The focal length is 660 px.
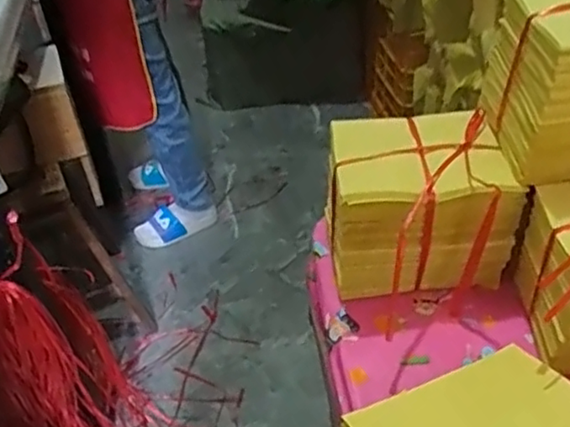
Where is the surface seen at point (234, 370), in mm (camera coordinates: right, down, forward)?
(-116, 359, 1474)

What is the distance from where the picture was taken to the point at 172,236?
1789 millimetres

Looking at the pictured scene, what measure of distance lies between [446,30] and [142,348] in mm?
1042

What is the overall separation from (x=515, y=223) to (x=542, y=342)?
0.108 m

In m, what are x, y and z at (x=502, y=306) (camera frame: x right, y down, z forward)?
(0.209, 0.090, 0.628)

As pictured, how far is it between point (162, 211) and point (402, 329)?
49.46 inches

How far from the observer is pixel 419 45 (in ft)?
5.700

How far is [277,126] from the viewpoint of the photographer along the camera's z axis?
204.5cm

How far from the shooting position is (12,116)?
1.259 metres

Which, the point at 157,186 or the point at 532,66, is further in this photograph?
the point at 157,186

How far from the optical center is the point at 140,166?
6.227 ft

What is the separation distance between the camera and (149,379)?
149.4 centimetres

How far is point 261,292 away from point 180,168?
37.9 cm

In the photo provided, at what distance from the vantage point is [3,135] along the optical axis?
1.288 meters

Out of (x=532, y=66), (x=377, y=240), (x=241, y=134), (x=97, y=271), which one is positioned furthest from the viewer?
(x=241, y=134)

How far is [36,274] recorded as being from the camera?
110.7 cm

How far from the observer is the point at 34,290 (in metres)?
1.121

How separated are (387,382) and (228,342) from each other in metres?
0.987

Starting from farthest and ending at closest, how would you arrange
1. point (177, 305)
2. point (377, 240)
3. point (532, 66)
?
point (177, 305) > point (377, 240) > point (532, 66)

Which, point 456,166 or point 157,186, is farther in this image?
point 157,186

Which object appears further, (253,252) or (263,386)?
(253,252)

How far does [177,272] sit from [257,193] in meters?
0.379

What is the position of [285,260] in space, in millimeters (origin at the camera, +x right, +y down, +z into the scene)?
(1, 127, 1716)
